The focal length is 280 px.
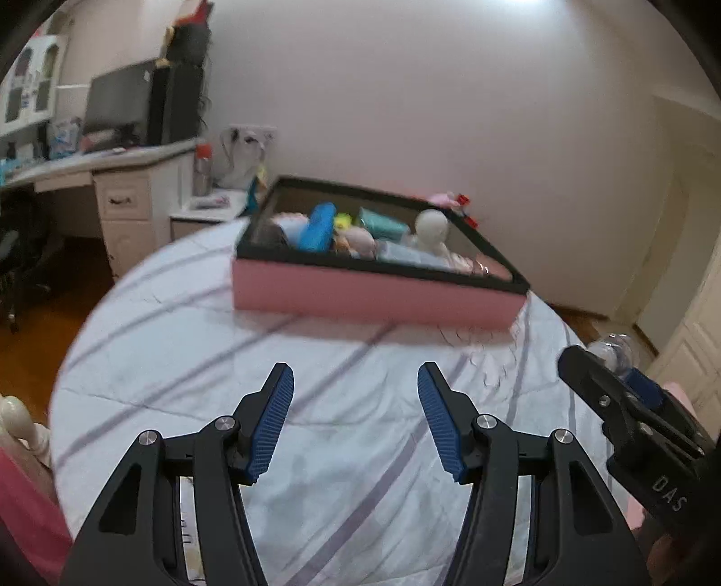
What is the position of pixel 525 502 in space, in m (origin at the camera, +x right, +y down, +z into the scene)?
(0.107, 0.128, 0.111)

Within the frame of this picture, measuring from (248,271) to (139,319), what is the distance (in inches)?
3.90

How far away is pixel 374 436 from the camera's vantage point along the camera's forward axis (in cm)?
14.6

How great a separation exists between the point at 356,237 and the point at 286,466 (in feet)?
0.710

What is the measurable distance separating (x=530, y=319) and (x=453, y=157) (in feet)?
4.153

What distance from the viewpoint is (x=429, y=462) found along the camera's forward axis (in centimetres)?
13.6

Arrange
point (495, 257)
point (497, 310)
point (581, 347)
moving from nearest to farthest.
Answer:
point (581, 347) → point (497, 310) → point (495, 257)

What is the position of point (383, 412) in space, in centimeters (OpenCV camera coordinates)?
(1.8, 7.2, 16.2)

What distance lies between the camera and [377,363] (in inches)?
7.69

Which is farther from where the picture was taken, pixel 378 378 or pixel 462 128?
pixel 462 128

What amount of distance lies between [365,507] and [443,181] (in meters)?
1.496

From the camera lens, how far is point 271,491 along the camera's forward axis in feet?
0.347

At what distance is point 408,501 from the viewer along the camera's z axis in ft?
0.373

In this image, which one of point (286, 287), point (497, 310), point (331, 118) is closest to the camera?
point (286, 287)

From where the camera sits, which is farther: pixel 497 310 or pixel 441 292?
pixel 497 310

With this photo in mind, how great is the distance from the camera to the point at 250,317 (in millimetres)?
205

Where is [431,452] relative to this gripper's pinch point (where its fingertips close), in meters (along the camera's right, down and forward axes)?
(0.046, 0.058, 0.011)

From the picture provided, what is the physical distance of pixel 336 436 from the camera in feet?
0.462

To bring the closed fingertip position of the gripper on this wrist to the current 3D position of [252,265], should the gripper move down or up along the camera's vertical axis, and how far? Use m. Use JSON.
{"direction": "up", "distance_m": 0.057}

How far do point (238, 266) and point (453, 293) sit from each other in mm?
175

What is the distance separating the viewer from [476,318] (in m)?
0.249

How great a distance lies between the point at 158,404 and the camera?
123 mm

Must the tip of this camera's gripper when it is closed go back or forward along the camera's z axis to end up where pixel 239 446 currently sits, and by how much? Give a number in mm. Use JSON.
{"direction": "back", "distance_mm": 66}

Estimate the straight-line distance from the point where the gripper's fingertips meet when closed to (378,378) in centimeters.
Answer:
6.0

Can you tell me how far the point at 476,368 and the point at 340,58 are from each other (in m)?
1.380

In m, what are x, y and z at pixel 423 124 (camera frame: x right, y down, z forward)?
(0.344, -0.851, 1.152)

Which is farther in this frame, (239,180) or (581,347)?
(239,180)
